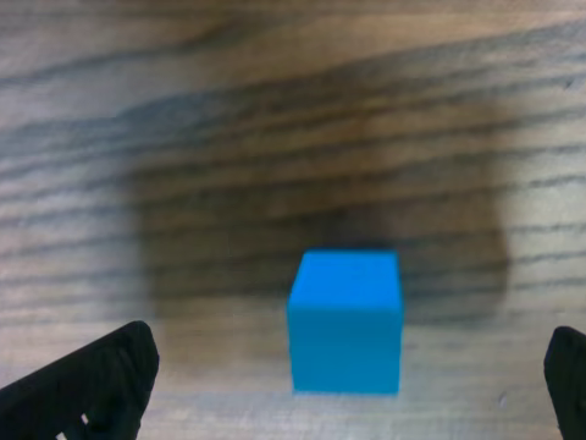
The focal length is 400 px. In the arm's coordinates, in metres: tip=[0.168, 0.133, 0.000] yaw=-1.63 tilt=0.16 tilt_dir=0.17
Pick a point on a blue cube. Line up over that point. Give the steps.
Blue cube: pixel (347, 319)
Where the gripper would land: (349, 347)
Offset right in the picture ≈ -0.001 m
Offset up in the picture ≈ 0.013 m
Picture right, in the arm's axes = (cos(yaw), sin(yaw)) = (cos(-1.63), sin(-1.63)) = (-0.059, -0.998)
Picture up, in the arm's axes = (-sin(yaw), cos(yaw)) = (0.998, -0.059)
Move = offset right * picture right + offset up * picture up = -0.001 * (-0.059, -0.998) + 0.013 * (0.998, -0.059) = (0.013, 0.000) m
New position = tip + move = (0.168, 0.133) + (0.013, 0.000) = (0.181, 0.133) m
Distance to move = sqrt(0.013^2 + 0.000^2) = 0.013 m
Lined up to begin with (within 0.02 m)? 0.013 < 0.02, so yes
